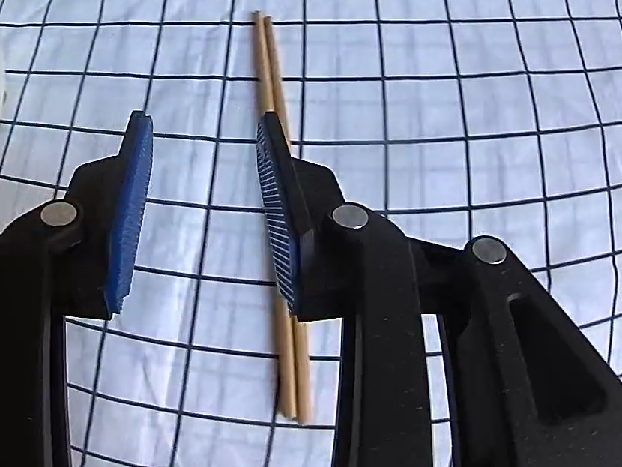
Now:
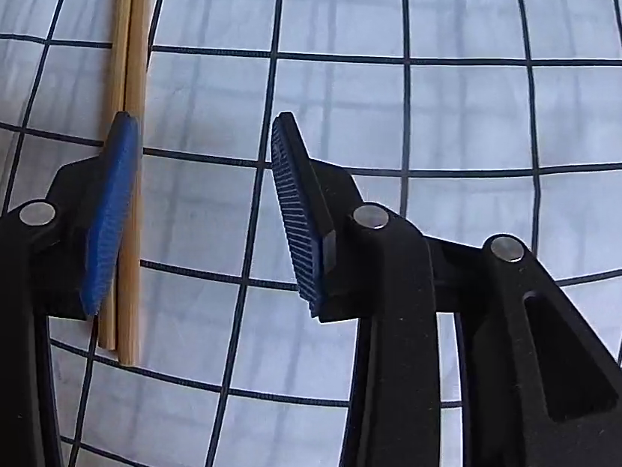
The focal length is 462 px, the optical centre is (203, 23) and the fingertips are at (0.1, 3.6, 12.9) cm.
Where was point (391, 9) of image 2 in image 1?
[459, 174]
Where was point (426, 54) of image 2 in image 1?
[480, 202]
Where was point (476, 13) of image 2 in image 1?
[512, 170]
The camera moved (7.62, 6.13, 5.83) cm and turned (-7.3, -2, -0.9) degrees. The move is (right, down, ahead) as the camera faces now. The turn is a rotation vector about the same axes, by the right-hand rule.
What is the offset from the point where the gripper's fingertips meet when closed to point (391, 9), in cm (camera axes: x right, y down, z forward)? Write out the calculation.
Match in image 1: (459, 174)
Lens distortion: too large to triangulate
Estimated depth ≈ 15.8 cm
Right of the camera ≈ 6.8 cm
Down from the camera ≈ -0.5 cm
Offset = (right, down, depth) - fingertips = (6.8, -0.5, 15.8) - (0.1, 3.6, 12.9) = (6.7, -4.1, 2.9) cm
If I closed now, would that point be between the fingertips? no
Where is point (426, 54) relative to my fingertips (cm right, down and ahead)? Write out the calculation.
Match in image 1: (480, 202)
Lens distortion: too large to triangulate
Estimated depth ≈ 14.7 cm
Right of the camera ≈ 7.8 cm
Down from the camera ≈ 1.1 cm
Offset = (right, down, depth) - fingertips = (7.8, 1.1, 14.7) - (0.1, 3.6, 12.9) = (7.7, -2.5, 1.8) cm
If I closed now, would that point be between the fingertips? no
